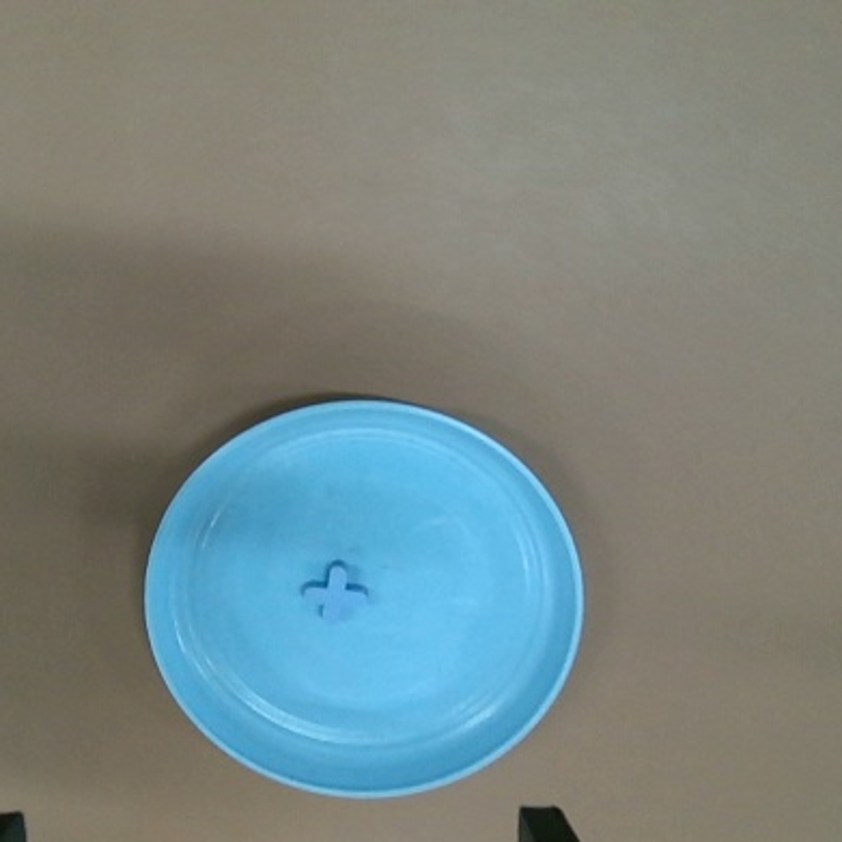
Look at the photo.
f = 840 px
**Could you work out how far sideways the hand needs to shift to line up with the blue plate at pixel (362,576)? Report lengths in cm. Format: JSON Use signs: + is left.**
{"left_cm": -2.9}

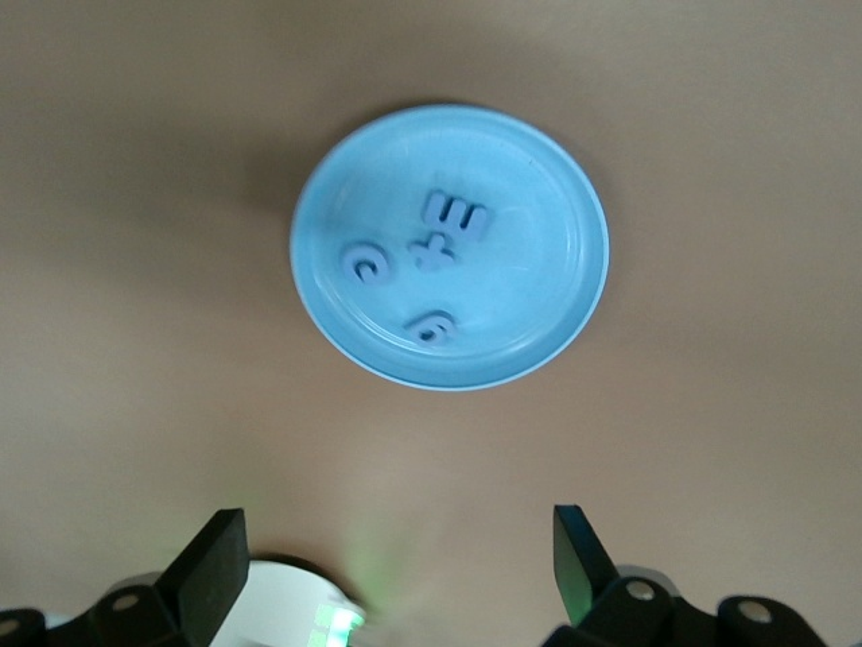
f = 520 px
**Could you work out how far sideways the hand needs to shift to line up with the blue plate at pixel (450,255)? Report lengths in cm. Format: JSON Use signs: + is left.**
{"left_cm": -2.3}

